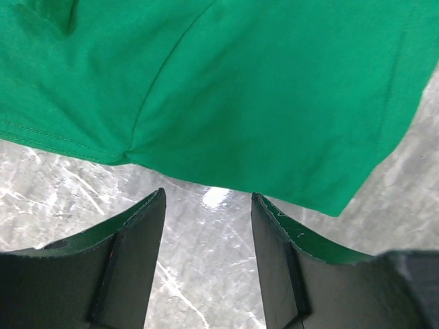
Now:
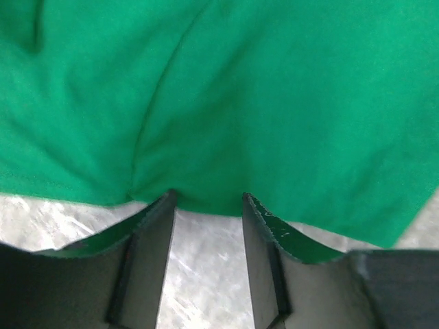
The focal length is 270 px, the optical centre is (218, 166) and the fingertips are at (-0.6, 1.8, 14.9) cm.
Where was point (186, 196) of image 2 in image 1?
[175, 164]
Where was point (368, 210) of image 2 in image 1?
[320, 185]
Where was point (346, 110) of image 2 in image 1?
[307, 104]
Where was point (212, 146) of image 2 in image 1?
[199, 122]
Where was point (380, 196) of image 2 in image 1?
[329, 174]
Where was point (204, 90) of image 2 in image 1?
[196, 76]
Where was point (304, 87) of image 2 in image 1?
[275, 82]
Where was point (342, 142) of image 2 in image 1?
[303, 130]
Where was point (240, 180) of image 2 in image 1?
[219, 154]
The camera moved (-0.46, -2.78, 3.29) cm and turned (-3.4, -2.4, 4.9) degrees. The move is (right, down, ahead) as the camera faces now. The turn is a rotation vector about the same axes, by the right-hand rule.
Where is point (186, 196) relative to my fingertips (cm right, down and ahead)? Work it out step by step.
Match in image 1: (175, 164)
Lens distortion: small
Corrected for the turn = (175, 164) rotated by (3.4, 2.4, -4.9) degrees = (186, 151)
Parallax in y = 151 - 196 = -45 px
Pixels from centre = 151 - 166 = -15 px
Depth = (focal length * move down - pixels from centre * move ahead) / parallax = (270 * (-2.78) - (-15) * 3.29) / (-45) = (-750.6 - (-49.35)) / (-45) = -701.25 / (-45) = 15.6 cm
Right of the camera = (x - centre x) * depth / focal length = (186 - 218) * 15.6 / 270 = -1.8 cm
Down from the camera = (y - centre y) * depth / focal length = (196 - 166) * 15.6 / 270 = 1.7 cm
Offset = (right, down, depth) - fingertips = (-1.8, 1.7, 15.6) - (-0.6, 1.8, 14.9) = (-1.2, -0.1, 0.7) cm
Is that point where the fingertips would close? yes
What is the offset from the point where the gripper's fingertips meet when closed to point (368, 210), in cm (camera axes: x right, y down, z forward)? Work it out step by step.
Match in image 1: (320, 185)
Lens distortion: small
Corrected for the turn = (320, 185) rotated by (3.4, 2.4, -4.9) degrees = (334, 160)
Parallax in y = 160 - 210 = -50 px
Pixels from centre = 160 - 166 = -6 px
Depth = (focal length * move down - pixels from centre * move ahead) / parallax = (270 * (-2.78) - (-6) * 3.29) / (-50) = (-750.6 - (-19.74)) / (-50) = -730.86 / (-50) = 14.6 cm
Right of the camera = (x - centre x) * depth / focal length = (368 - 218) * 14.6 / 270 = 8.1 cm
Down from the camera = (y - centre y) * depth / focal length = (210 - 166) * 14.6 / 270 = 2.4 cm
Offset = (right, down, depth) - fingertips = (8.1, 2.4, 14.6) - (-0.6, 1.8, 14.9) = (8.7, 0.6, -0.3) cm
Is that point where the fingertips would close? no
